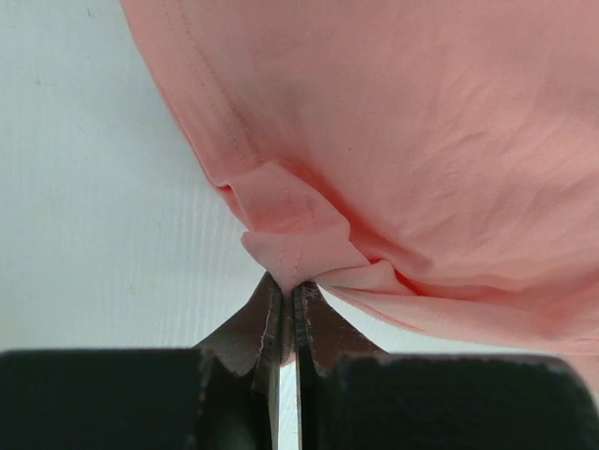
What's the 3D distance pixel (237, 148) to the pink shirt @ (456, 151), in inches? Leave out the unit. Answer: 3.4
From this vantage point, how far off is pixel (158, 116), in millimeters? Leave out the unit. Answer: 173
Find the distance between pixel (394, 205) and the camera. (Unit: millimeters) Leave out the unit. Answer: 166
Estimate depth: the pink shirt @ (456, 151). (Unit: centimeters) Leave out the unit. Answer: 15.8
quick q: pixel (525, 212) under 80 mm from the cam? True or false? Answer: false
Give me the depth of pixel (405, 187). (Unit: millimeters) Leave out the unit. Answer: 163
